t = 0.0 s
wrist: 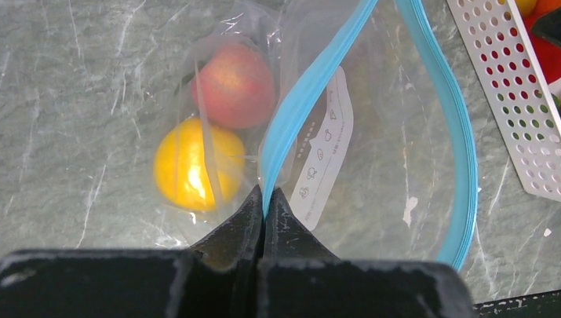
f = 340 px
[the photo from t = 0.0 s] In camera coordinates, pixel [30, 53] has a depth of 12.0 inches.
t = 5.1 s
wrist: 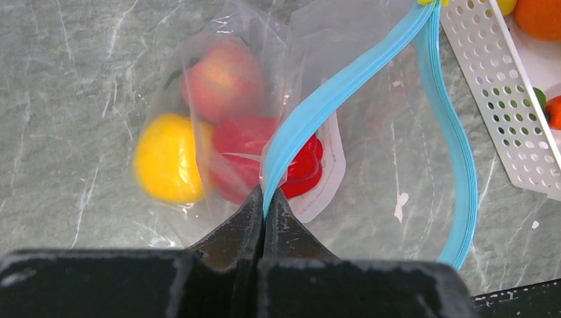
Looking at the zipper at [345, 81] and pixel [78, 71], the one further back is pixel [78, 71].
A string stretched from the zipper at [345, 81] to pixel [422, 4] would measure 1.9 inches.
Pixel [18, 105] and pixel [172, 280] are 14.4 inches apart.
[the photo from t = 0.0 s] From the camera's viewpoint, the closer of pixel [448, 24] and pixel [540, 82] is pixel [540, 82].
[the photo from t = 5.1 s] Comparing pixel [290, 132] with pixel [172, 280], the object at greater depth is pixel [290, 132].
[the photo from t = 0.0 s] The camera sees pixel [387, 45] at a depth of 13.6 inches.
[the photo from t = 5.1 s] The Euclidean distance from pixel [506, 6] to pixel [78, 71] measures 17.0 inches.
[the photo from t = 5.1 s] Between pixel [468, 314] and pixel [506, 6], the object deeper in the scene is pixel [506, 6].
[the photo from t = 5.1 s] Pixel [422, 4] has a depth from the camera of 5.1 inches.
